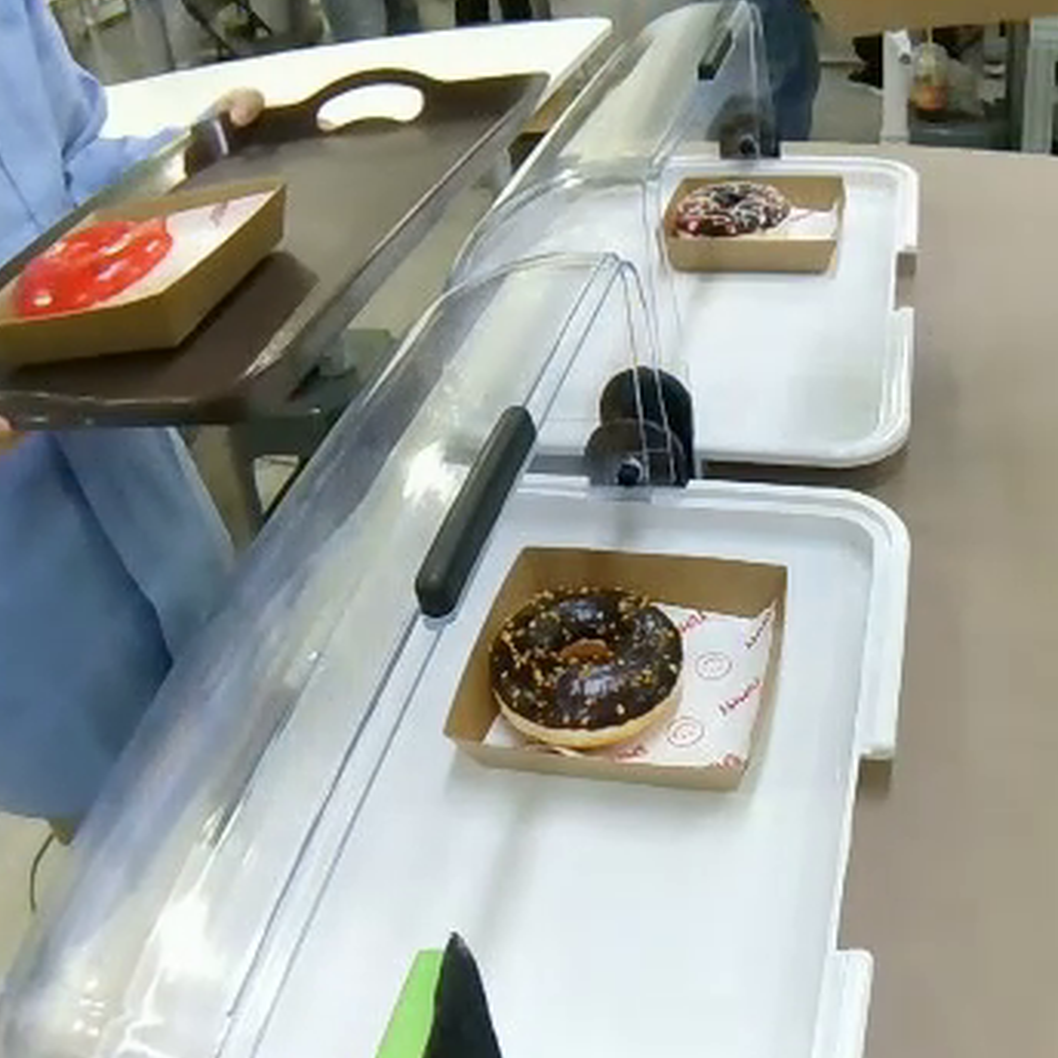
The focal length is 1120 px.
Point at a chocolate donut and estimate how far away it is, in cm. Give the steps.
Location: (588, 656)
Endpoints: (490, 668), (681, 668)
Size in pixels = 681 - 490 = 191 px
Actual size: about 9.5 cm
Distance from the camera = focal length * actual size / size in pixels = 1120 * 9.5 / 191 = 55.7 cm
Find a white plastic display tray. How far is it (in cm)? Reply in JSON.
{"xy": [801, 358], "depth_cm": 77.6}
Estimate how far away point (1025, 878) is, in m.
0.49
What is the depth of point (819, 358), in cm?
78.1
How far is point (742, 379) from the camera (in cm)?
75.7
